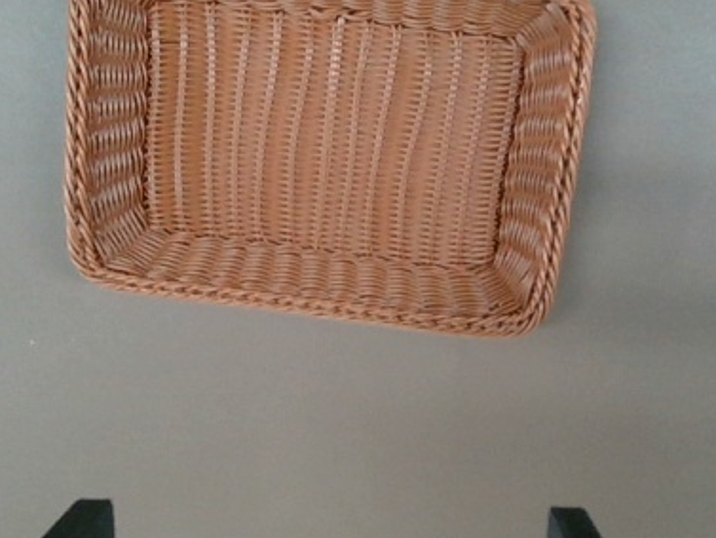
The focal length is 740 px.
Depth reading at pixel column 196, row 139, in centimeters?
about 55.5 centimetres
What's the depth to pixel column 680, row 126, in centimeters?
about 54.1 centimetres
Looking at this photo, what's the depth of pixel column 363, row 251, in centimeters?
about 56.9 centimetres
distance from camera to pixel column 276, row 38, in centimeters?
about 53.6 centimetres
How far does the camera sit from pixel column 18, row 97, in centimeters?
about 56.1 centimetres
What depth does the camera see pixel column 232, row 310 at, in centimeters?
about 59.0 centimetres
